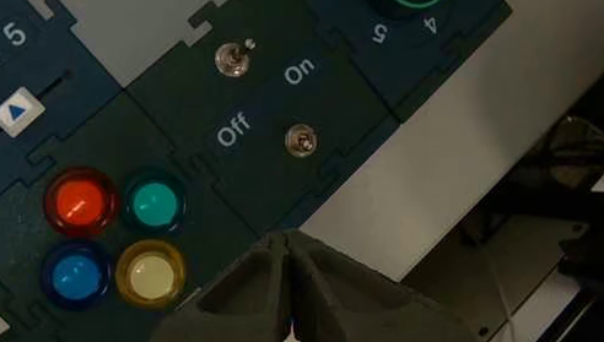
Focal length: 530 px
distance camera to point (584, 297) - 44.1 centimetres.
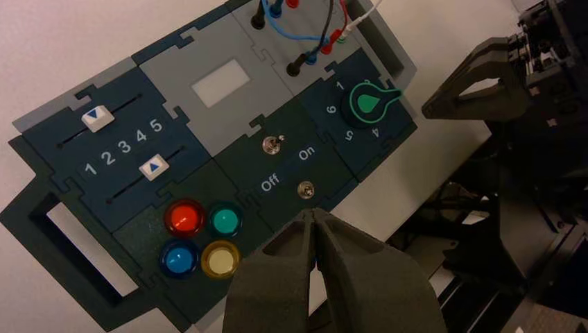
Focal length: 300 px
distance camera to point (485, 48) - 24.0 centimetres.
